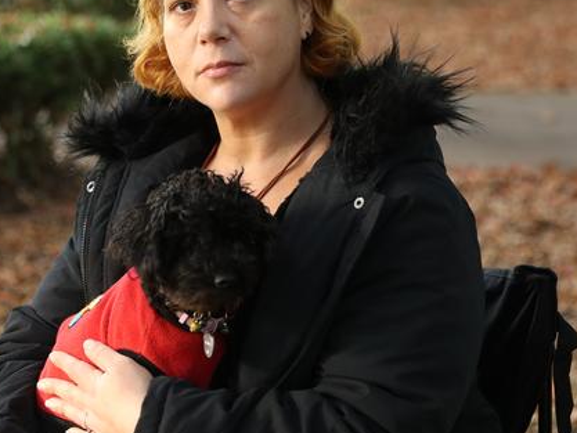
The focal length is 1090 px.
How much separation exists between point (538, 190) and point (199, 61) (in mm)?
6090

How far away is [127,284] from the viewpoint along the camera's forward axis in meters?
2.32

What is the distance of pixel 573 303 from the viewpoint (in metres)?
6.06

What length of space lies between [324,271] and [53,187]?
5919mm

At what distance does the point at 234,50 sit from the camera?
7.81ft

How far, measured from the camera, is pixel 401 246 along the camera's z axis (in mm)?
2151

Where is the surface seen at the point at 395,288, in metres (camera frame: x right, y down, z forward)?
(0.21, 0.14, 2.13)

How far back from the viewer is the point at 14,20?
810 cm

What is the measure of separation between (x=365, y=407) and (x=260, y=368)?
0.24 metres

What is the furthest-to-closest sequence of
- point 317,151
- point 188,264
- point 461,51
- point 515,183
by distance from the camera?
point 461,51, point 515,183, point 317,151, point 188,264

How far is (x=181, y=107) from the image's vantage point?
2753 millimetres

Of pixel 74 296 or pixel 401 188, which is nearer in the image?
pixel 401 188

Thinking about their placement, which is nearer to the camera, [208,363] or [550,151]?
[208,363]

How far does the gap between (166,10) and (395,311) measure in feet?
2.97

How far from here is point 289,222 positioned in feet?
7.43

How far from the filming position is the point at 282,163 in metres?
2.54

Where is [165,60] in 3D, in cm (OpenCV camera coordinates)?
(-32, -40, 277)

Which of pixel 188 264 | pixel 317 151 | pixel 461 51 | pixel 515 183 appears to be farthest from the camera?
pixel 461 51

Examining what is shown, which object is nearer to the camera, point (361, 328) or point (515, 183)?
point (361, 328)

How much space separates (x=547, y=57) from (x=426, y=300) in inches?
467

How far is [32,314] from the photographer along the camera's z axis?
2687mm

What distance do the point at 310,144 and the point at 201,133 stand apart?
1.19ft

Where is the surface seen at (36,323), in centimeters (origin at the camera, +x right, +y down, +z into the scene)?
(-62, 26, 266)
